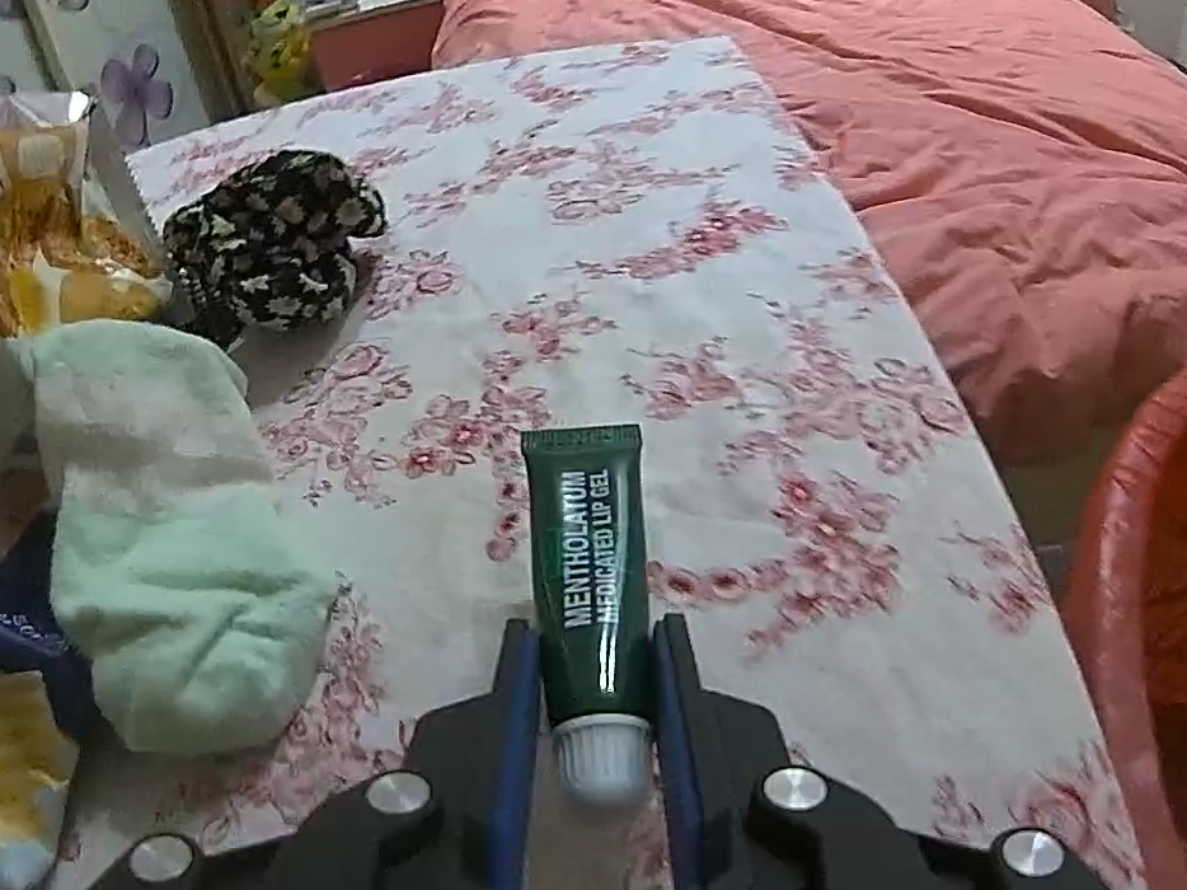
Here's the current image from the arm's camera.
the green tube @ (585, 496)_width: 2 cm
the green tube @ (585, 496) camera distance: 14 cm
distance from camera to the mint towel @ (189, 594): 15 cm
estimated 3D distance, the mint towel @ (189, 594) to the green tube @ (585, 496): 9 cm
